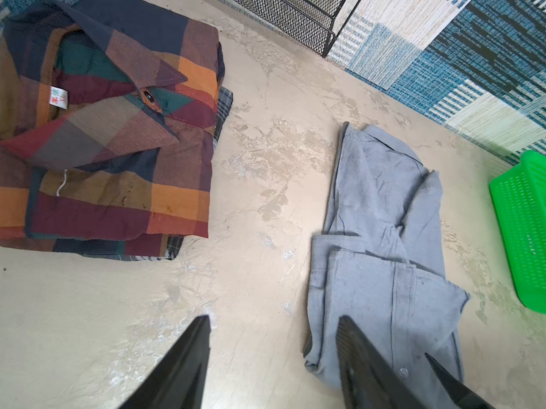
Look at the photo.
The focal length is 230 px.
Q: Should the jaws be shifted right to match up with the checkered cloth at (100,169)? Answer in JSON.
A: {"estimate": false}
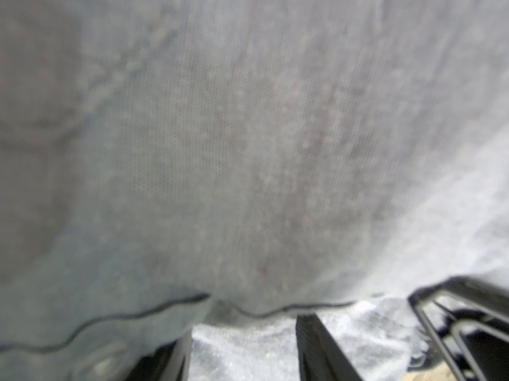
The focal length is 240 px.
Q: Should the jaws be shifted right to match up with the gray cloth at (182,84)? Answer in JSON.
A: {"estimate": false}
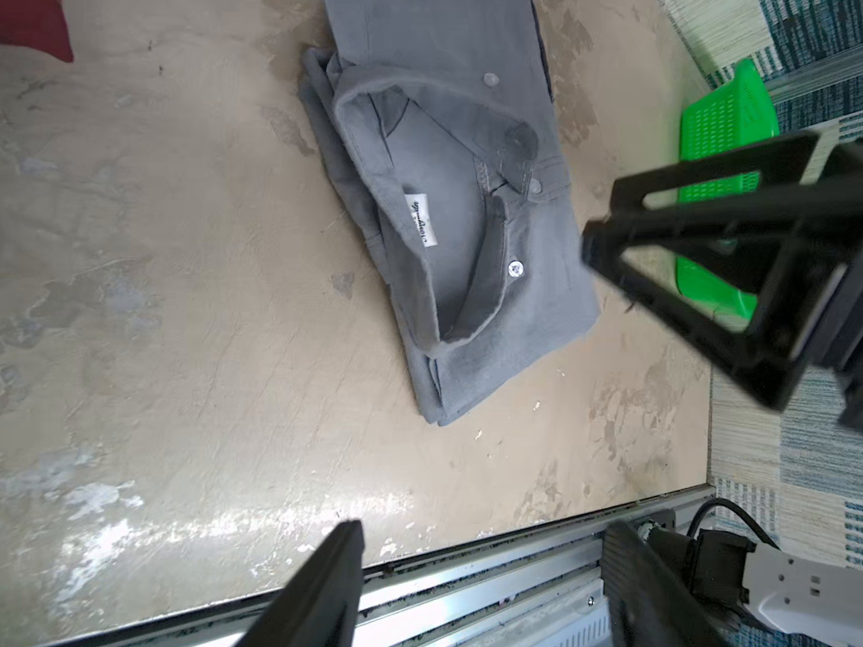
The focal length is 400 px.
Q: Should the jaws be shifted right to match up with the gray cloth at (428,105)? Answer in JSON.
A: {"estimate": false}
